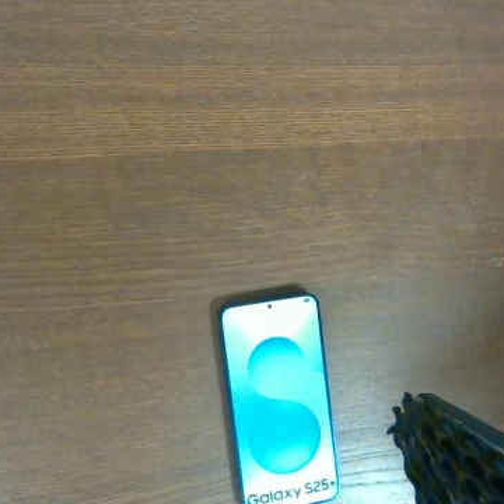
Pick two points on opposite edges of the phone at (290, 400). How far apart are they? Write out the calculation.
Real span ≈ 7.4 cm
Opposite edges: (231, 407), (328, 396)
Span in the image = √((328 − 231)² + (407 − 396)²) = 98 px
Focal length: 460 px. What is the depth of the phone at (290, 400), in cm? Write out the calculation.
Distance = focal length × real span ÷ span in the image = 460 × 7.4 ÷ 98 = 34.7 cm
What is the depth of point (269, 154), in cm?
33.8
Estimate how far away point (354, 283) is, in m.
0.350
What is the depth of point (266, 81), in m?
0.337
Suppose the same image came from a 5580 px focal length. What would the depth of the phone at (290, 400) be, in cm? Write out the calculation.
Distance = focal length × real span ÷ span in the image = 5580 × 7.4 ÷ 98 = 421.3 cm
